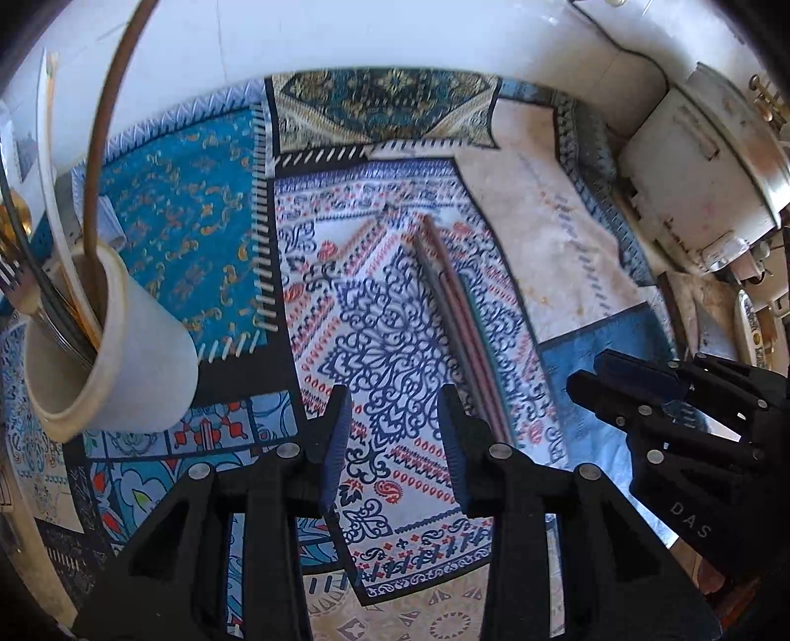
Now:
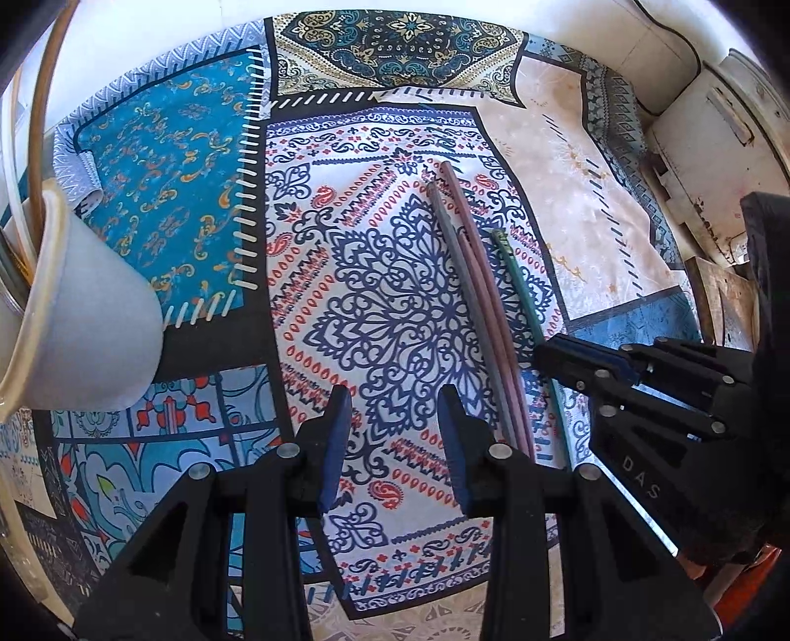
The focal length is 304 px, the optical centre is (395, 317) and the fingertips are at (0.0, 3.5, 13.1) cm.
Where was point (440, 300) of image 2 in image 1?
[425, 334]
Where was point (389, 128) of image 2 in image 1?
[379, 184]
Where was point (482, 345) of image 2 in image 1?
[462, 369]
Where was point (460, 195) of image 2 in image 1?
[440, 243]
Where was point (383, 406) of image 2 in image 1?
[383, 420]
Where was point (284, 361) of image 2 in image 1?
[302, 387]
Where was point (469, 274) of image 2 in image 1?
[450, 310]
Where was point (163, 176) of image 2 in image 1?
[183, 227]
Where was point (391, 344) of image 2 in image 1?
[388, 371]
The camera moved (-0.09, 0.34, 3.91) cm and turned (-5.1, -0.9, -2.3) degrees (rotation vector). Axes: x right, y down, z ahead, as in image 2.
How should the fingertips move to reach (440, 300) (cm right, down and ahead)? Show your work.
In image 1: (425, 334)
Lens distortion: small
Corrected for the turn = (425, 334) rotated by (5.1, 0.9, 2.3) degrees = (430, 308)
Disparity in x = 430 - 440 = -10 px
Pixels from centre = 430 - 395 = 35 px
Depth = (focal length * move right - pixels from centre * move ahead) / disparity = (304 * (-0.09) - 35 * 3.91) / (-10) = (-27.36 - 136.85) / (-10) = -164.21 / (-10) = 16.4 cm
Right of the camera = (x - centre x) * depth / focal length = (440 - 395) * 16.4 / 304 = 2.4 cm
Down from the camera = (y - centre y) * depth / focal length = (300 - 317) * 16.4 / 304 = -0.9 cm
From the fingertips = (right, down, depth) - fingertips = (2.4, -0.9, 16.4) - (0.0, 3.5, 13.1) = (2.4, -4.4, 3.3) cm
Would the fingertips close on that exact spot? no
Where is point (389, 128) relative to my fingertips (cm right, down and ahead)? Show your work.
In image 1: (379, 184)
Lens distortion: too large to triangulate
Depth ~ 18.9 cm
Right of the camera ~ -0.4 cm
Down from the camera ~ -13.7 cm
From the fingertips = (right, down, depth) - fingertips = (-0.4, -13.7, 18.9) - (0.0, 3.5, 13.1) = (-0.4, -17.2, 5.8) cm
Would the fingertips close on that exact spot? no
